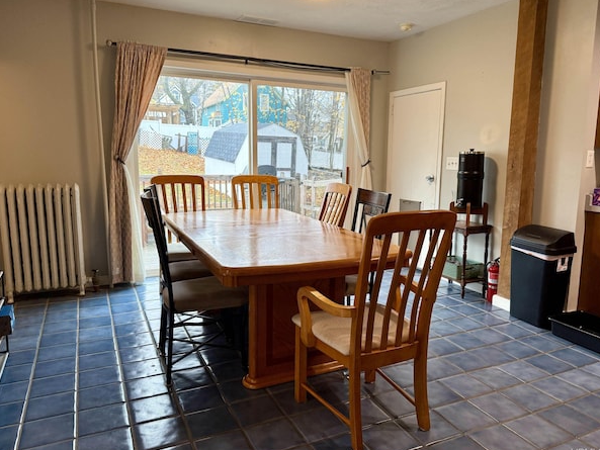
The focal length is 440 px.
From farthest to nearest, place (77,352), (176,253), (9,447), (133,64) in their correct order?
1. (133,64)
2. (176,253)
3. (77,352)
4. (9,447)

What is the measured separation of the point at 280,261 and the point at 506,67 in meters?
2.92

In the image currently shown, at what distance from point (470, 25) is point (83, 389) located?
4.19 m

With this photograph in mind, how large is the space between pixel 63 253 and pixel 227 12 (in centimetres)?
257

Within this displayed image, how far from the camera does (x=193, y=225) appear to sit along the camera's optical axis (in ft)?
9.76

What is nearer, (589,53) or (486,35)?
(589,53)

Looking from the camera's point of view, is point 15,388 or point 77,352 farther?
point 77,352

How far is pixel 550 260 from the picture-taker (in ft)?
10.2

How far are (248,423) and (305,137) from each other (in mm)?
3521

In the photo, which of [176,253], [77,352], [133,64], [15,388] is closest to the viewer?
[15,388]

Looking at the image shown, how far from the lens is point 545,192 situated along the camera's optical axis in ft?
11.2

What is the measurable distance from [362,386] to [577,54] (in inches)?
109

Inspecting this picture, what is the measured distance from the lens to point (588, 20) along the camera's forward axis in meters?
3.05

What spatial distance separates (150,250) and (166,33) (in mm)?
2130

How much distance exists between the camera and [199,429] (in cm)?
199

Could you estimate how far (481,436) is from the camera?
1.95 m

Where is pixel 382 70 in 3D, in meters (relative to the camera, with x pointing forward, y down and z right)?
(5.13, -1.81, 0.97)

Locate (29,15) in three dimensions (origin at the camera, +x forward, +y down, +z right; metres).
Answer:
(3.59, -1.70, -2.19)

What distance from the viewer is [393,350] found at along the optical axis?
1842 mm

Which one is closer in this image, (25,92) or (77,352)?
(77,352)

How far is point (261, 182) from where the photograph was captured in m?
3.96

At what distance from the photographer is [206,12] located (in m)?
4.05

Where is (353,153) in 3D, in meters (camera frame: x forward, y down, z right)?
(5.17, -0.84, 0.63)
